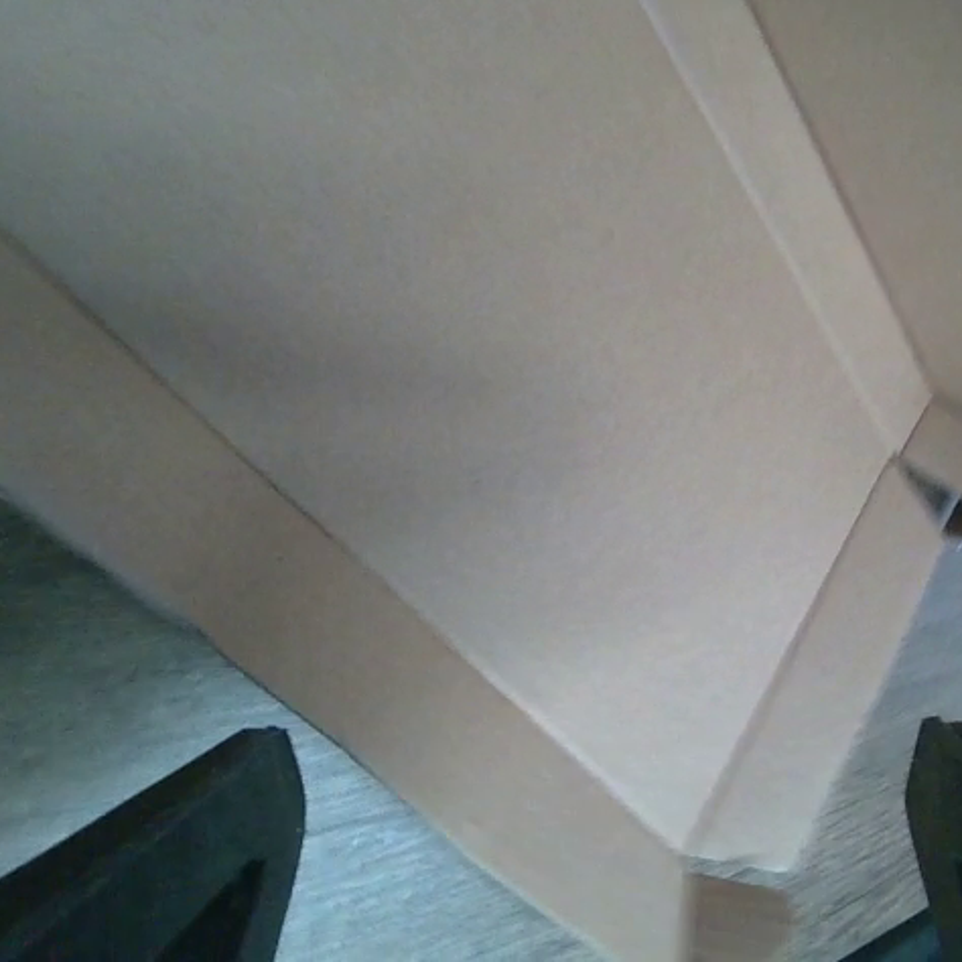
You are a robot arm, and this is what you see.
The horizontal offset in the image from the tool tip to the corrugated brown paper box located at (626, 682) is 0.005 meters to the right.
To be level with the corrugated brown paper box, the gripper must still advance 0.074 meters.
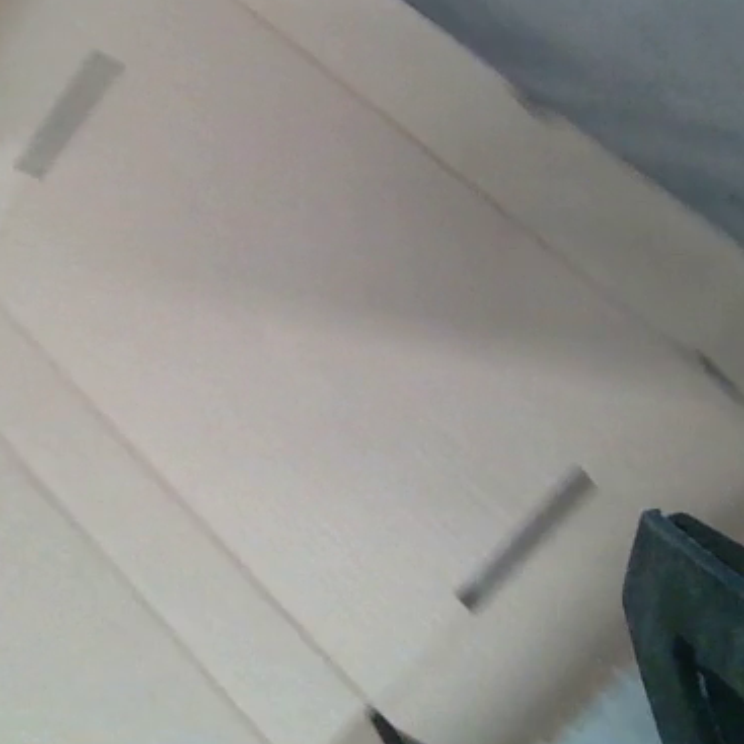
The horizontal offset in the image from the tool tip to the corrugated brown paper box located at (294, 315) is 0.003 meters to the left.
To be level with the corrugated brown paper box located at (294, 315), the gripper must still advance 0.149 meters.
